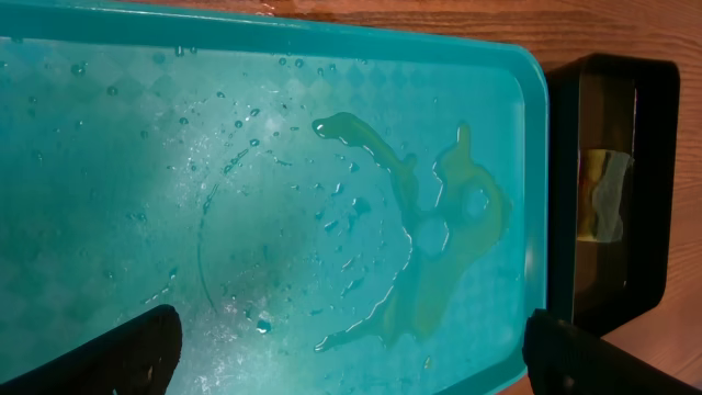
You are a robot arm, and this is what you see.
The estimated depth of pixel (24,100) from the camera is 160 millimetres.
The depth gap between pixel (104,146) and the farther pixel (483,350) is 151 millimetres.
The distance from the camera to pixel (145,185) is 186 millimetres.
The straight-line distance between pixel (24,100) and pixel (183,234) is 93 millimetres.
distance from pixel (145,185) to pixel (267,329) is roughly 112 millimetres
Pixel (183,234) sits 197 millimetres from the camera.
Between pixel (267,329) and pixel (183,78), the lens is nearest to pixel (183,78).
